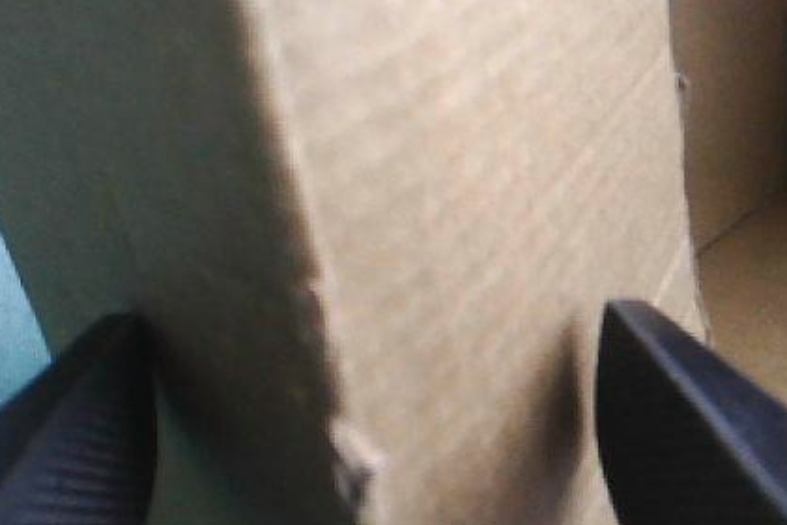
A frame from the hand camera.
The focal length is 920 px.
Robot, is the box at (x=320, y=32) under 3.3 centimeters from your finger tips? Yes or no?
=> No
